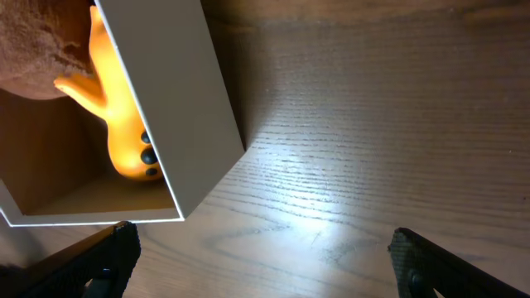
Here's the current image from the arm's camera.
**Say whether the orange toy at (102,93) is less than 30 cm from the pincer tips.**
Yep

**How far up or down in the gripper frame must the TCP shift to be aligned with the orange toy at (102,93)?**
2.6 cm up

